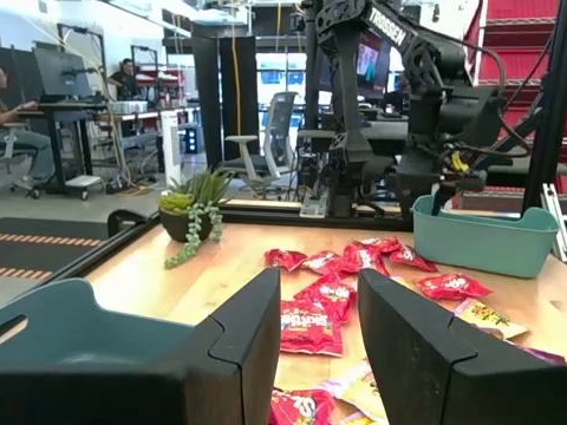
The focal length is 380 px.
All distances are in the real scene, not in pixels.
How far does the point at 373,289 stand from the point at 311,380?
0.949 ft

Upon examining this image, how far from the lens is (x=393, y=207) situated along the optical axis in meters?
0.81

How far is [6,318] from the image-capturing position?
0.32 metres

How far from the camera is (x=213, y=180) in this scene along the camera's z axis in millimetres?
674

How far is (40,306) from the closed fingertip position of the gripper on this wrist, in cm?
33.5

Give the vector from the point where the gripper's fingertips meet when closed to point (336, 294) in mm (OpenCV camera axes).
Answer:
(51, 80, 354)

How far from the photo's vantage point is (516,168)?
105.3cm

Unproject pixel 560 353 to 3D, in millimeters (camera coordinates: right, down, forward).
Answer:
(285, 145, 382)

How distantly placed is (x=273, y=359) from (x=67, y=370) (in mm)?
56

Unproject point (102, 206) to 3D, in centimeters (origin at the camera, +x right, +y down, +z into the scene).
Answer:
(-183.6, -6.6, 391.4)

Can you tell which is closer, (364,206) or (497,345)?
(497,345)

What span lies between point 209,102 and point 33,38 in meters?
2.22

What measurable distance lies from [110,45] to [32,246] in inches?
109.51

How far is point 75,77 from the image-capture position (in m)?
4.10

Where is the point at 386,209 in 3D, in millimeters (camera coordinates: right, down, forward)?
(216, -6, 795)

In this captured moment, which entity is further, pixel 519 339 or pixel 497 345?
pixel 519 339

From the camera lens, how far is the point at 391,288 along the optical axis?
87mm

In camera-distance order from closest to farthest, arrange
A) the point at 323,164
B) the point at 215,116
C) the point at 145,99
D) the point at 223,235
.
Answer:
the point at 223,235 → the point at 323,164 → the point at 215,116 → the point at 145,99

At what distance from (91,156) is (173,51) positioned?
65.77 inches

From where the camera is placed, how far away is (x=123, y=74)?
4.48 meters

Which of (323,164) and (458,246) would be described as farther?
(323,164)

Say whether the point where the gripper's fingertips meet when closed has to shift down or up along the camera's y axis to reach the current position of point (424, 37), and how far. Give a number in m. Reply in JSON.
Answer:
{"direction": "up", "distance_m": 0.268}

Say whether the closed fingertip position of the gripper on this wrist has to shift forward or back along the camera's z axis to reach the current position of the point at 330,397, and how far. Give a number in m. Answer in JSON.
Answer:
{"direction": "forward", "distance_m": 0.173}

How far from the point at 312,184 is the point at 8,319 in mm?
617

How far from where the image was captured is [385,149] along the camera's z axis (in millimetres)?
1190

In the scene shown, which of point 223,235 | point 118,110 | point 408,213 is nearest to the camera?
point 408,213

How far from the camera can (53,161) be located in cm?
411.5
